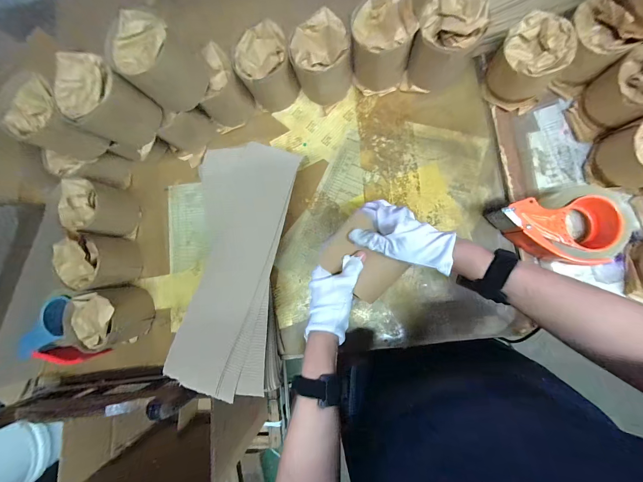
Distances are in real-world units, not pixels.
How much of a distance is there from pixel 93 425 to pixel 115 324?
415mm

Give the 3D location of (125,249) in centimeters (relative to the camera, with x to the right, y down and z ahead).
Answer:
(-38.7, 1.6, 53.5)

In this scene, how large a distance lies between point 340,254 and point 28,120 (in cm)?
49.0

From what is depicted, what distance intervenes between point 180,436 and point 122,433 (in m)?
0.174

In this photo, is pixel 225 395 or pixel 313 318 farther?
pixel 225 395

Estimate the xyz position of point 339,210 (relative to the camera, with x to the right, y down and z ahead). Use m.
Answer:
(0.034, -0.057, 0.498)

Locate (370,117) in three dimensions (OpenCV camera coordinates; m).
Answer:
(0.091, -0.229, 0.499)

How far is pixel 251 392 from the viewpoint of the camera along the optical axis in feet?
1.378

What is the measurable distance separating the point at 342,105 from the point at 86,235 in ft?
1.689

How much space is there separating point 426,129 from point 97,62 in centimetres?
50.0

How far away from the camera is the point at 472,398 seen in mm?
322

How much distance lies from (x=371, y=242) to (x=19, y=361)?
0.746 m

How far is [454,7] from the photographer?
0.408m

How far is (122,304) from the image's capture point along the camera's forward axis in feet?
1.591

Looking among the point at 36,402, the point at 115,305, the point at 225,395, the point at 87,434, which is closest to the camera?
the point at 225,395

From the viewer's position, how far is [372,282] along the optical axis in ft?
1.308

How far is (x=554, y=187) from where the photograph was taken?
0.444 meters

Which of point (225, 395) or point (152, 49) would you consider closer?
point (152, 49)

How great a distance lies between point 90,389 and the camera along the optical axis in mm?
602

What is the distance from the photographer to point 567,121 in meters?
0.453

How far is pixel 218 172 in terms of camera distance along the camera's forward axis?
0.427 m

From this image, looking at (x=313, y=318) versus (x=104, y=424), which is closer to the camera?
(x=313, y=318)

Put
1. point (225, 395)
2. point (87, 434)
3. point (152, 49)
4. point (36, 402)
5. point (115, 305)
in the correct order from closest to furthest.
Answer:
1. point (152, 49)
2. point (225, 395)
3. point (115, 305)
4. point (36, 402)
5. point (87, 434)
